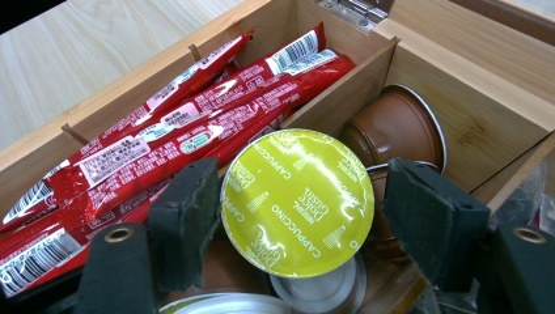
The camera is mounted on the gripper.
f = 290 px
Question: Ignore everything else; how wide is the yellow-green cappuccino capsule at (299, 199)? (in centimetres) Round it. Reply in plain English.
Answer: Maybe 5 cm.

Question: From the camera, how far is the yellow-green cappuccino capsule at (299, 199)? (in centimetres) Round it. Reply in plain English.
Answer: Roughly 8 cm from the viewpoint.

